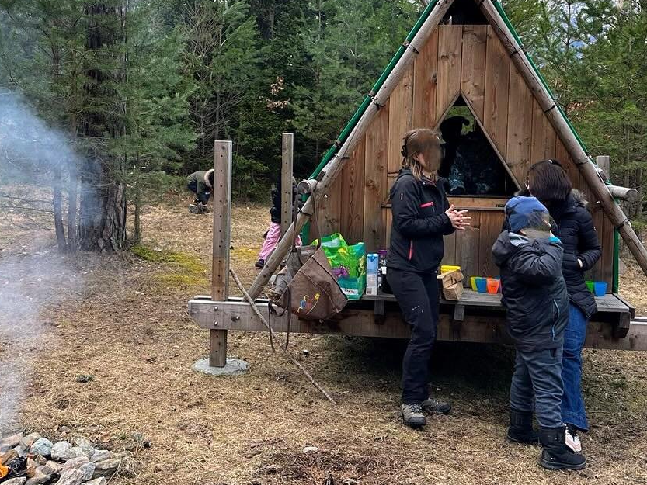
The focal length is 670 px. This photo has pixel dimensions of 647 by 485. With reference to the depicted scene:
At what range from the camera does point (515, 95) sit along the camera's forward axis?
5116 mm

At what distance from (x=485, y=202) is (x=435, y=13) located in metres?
1.51

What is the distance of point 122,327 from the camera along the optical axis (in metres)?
6.50

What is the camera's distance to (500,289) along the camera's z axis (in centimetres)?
454

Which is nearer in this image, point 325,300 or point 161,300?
point 325,300

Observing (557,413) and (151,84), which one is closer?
(557,413)

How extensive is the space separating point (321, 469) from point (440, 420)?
1.18 metres

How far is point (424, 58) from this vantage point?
5.15 m

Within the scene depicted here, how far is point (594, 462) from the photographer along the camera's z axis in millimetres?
4158

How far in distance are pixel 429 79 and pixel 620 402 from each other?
114 inches

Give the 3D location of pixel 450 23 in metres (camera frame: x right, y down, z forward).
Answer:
(1.00, -1.74, 5.16)

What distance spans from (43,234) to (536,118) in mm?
7227

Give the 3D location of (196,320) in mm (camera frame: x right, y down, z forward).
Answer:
(-962, 581, 5154)

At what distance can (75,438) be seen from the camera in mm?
4001

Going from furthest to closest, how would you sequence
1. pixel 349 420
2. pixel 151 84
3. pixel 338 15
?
pixel 338 15 > pixel 151 84 > pixel 349 420

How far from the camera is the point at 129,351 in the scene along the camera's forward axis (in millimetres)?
5843

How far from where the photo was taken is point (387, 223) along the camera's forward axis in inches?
209

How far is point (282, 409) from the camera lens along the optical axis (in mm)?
4730

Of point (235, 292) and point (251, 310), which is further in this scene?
point (235, 292)

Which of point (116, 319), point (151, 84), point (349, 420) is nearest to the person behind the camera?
point (349, 420)

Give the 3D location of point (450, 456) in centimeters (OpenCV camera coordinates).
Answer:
(75, 126, 408)

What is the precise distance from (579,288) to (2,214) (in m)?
9.76

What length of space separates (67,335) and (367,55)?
8487 millimetres
